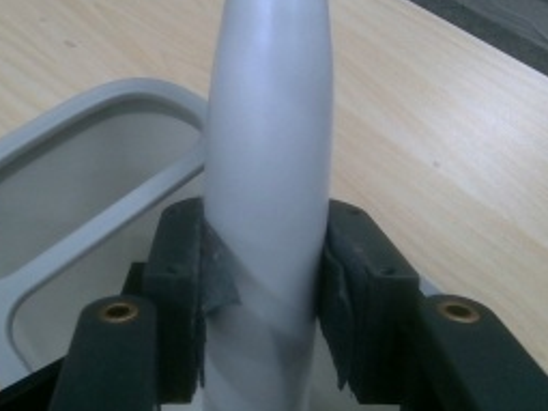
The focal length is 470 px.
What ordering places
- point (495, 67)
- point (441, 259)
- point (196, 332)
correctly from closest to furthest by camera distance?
point (196, 332) < point (441, 259) < point (495, 67)

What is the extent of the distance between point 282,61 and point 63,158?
7.3 cm

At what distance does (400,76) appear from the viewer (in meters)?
0.300

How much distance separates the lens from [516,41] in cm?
128.6

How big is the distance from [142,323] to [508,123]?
0.279m

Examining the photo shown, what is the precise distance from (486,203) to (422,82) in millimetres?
87

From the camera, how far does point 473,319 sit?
72mm

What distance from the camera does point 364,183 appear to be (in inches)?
10.03

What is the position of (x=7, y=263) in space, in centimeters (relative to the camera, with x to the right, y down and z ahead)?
(-6.6, 1.4, 10.8)

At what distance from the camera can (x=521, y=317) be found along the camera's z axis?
228 mm

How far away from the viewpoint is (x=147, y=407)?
5.1 cm

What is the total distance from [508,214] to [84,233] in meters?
0.224

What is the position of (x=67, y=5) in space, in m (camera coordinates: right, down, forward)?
(-0.140, -0.136, 0.300)

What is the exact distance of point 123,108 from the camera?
12.7 cm

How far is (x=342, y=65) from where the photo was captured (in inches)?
11.76

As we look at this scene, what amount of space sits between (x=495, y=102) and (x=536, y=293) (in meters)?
0.121

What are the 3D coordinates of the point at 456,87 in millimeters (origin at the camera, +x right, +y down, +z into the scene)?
(110, -72, 300)

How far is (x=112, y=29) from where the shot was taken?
0.293 m

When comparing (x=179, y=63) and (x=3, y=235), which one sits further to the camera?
(x=179, y=63)

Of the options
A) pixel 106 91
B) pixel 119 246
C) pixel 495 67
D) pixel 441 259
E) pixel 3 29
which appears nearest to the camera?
pixel 119 246

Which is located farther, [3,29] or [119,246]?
[3,29]
